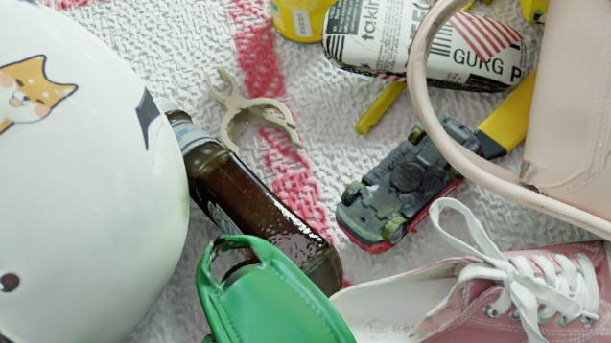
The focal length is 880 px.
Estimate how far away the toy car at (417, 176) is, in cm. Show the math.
Opposite edges: (348, 238), (472, 130)
Real span ≈ 11.7 cm
Apparent span = √((472 - 348)² + (238 - 130)²) = 164 px
Distance = focal length · real span / apparent span = 880 · 11.7 / 164 = 62.8 cm
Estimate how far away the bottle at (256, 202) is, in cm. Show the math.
Opposite edges: (159, 100), (342, 274)
Real span ≈ 17.5 cm
Apparent span = √((342 - 159)² + (274 - 100)²) = 253 px
Distance = focal length · real span / apparent span = 880 · 17.5 / 253 = 60.9 cm
